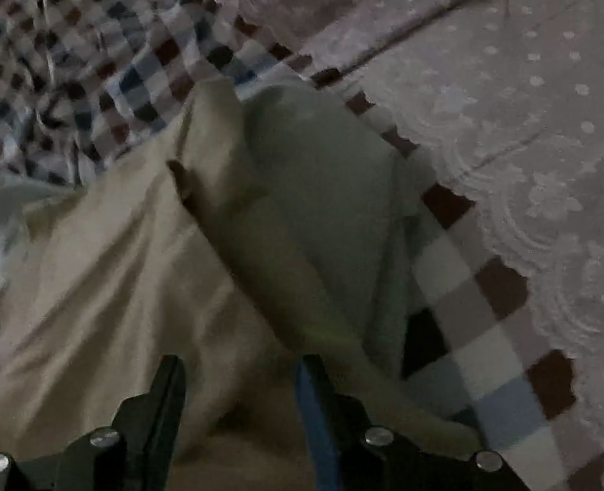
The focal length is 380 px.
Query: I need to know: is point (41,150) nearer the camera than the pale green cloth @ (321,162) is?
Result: no
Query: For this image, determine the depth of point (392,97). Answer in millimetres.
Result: 225 millimetres
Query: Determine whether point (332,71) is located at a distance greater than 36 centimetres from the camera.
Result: no
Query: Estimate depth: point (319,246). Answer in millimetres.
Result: 152 millimetres
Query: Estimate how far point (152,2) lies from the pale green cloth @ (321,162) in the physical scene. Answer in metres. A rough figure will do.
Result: 0.37 metres
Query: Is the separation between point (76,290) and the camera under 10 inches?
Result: yes
